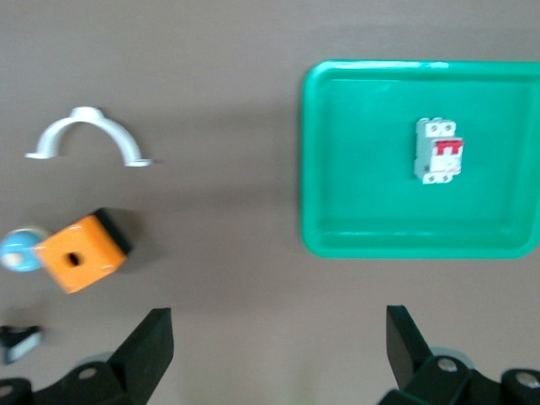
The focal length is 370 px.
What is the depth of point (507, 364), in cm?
59.5
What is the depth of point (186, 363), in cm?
59.4
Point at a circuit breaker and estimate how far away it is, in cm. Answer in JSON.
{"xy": [439, 151], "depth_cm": 42.5}
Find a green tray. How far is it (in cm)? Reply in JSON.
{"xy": [329, 189], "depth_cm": 51.2}
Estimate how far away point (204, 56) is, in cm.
46.1
